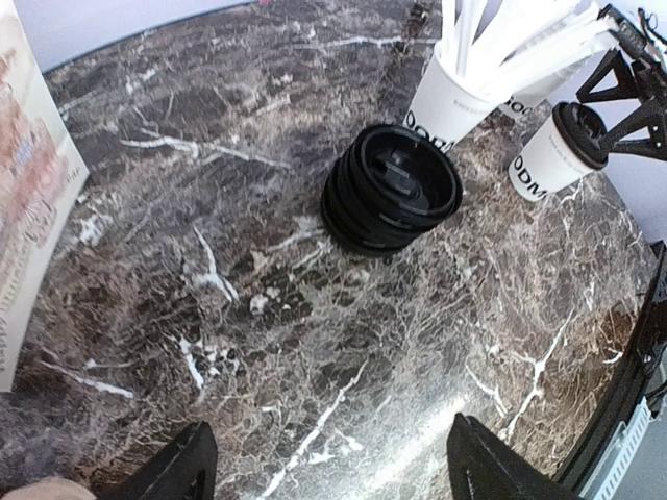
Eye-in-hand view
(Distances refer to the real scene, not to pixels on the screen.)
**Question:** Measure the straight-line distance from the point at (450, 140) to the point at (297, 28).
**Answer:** 25.7 centimeters

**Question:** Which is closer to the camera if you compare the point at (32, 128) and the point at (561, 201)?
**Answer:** The point at (32, 128)

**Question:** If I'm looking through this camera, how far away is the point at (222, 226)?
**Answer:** 29.2 centimeters

